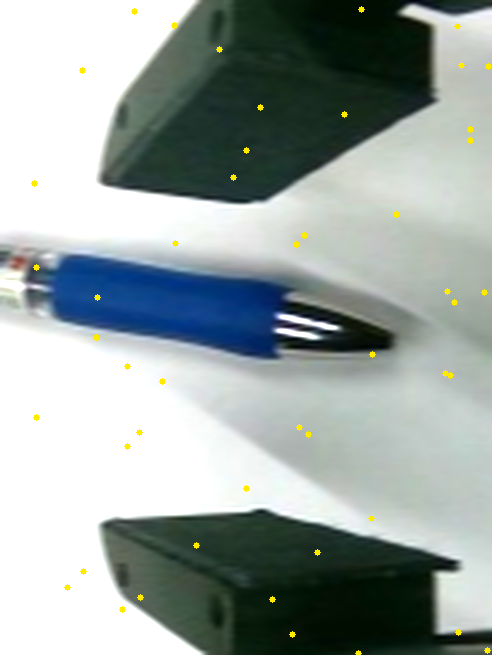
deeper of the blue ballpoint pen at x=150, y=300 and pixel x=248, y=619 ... The blue ballpoint pen at x=150, y=300.
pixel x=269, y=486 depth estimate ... 11.9 cm.
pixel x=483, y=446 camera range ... 10.7 cm.
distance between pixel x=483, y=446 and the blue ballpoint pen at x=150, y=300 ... 5.4 cm.
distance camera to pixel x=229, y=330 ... 11.3 cm.
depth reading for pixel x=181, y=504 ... 12.4 cm.
